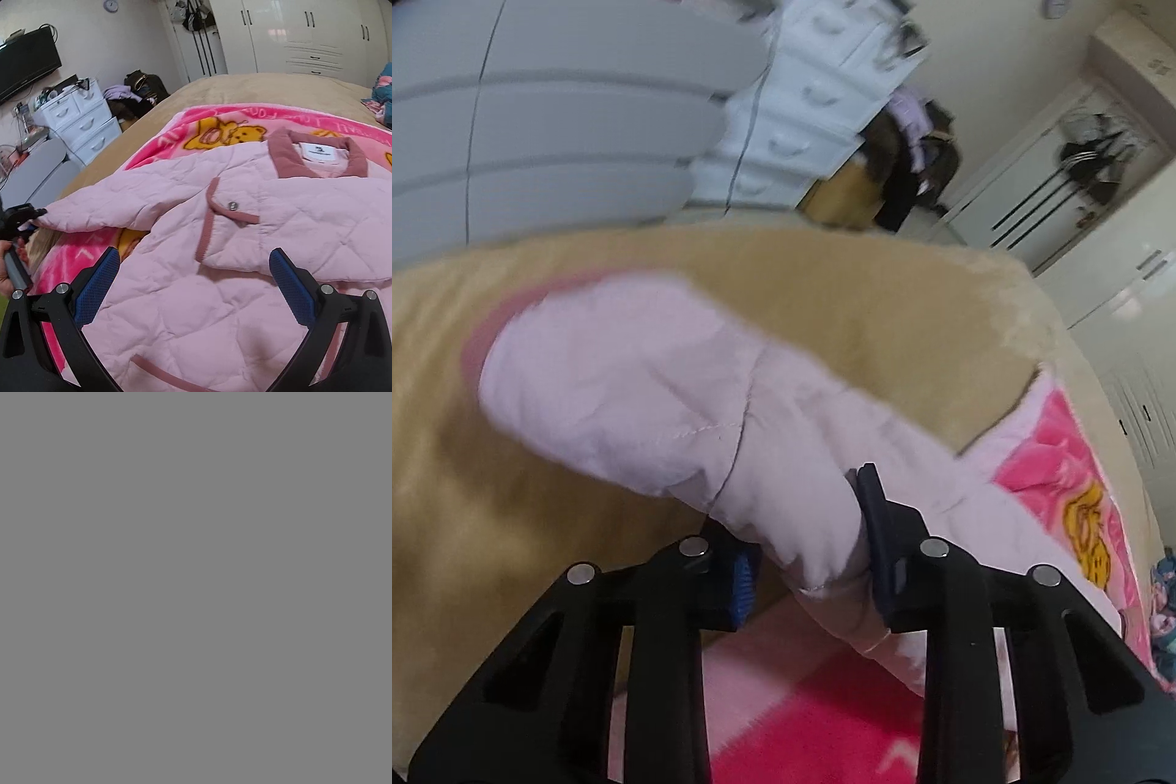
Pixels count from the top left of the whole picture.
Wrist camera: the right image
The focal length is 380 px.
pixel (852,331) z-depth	12.6 inches
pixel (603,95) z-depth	19.2 inches
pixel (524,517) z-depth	5.2 inches
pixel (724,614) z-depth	2.6 inches
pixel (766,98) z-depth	29.9 inches
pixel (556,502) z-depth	5.7 inches
